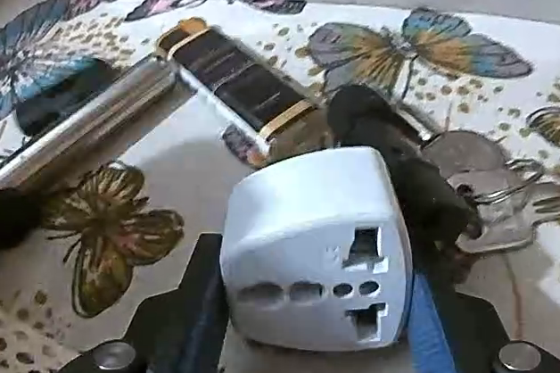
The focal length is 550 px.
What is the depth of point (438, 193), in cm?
11.9
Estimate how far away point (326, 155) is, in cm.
11.5
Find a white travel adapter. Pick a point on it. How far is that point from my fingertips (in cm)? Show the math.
Where the fingertips would meet: at (316, 271), depth ≈ 12.9 cm
White travel adapter: at (314, 229), depth ≈ 9.8 cm
Ahead = object depth - fingertip depth = 9.8 - 12.9 = -3.1 cm
Right of the fingertips ≈ -0.1 cm
Down from the fingertips ≈ -1.7 cm
Distance = sqrt(ahead^2 + right^2 + down^2) = sqrt((-3.1)^2 + (-0.1)^2 + (-1.7)^2) = 3.5 cm
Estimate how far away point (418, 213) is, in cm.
11.5
